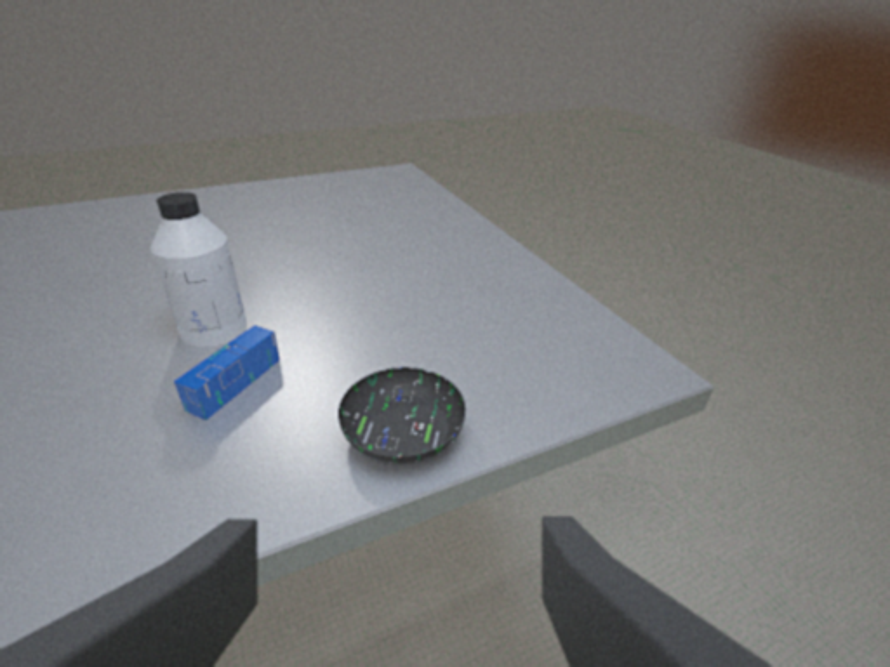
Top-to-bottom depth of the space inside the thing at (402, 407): 2 centimetres
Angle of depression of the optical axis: 35 deg
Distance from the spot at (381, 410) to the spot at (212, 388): 13 centimetres
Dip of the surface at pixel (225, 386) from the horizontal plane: 90 deg
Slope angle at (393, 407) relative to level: 1 deg
